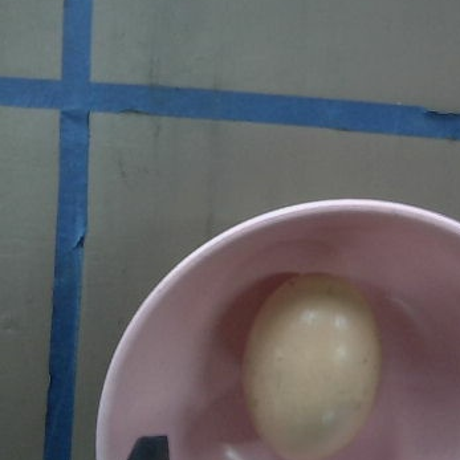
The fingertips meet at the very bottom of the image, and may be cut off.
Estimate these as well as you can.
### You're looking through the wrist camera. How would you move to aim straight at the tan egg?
left 3 millimetres, then up 20 millimetres

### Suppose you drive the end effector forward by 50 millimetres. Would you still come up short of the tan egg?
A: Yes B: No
B

